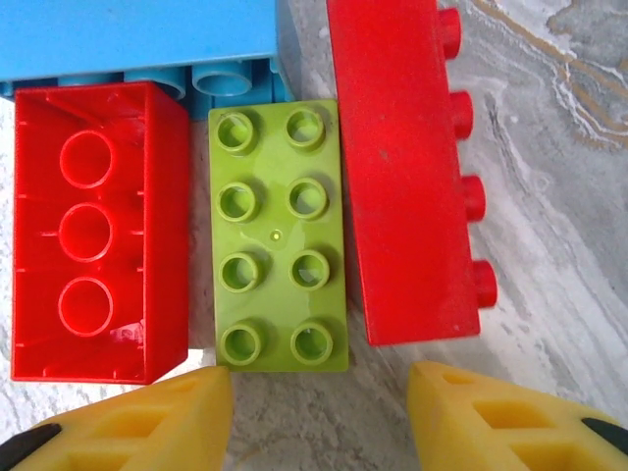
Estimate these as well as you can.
1. Find the distance between the lime-green brick near 280,240 and the spot at 286,209. Use cm.
~0.7 cm
2. Does the lime-green brick near 280,240 fall at a range of less than 20 cm from the camera? (yes/no)
yes
3. Estimate depth: the spot at 10,244. Use cm.
~10.7 cm
4. Are the camera and the spot at 63,397 separated by more than 6 cm? (yes/no)
yes
5. what is distance of the spot at 286,209 to the camera
Use cm.
~8.9 cm
6. Work out whether the spot at 396,310 or the spot at 211,298 is the more distant one.
the spot at 211,298
7. For this image, determine the depth of the spot at 91,30. Use cm.
~7.3 cm
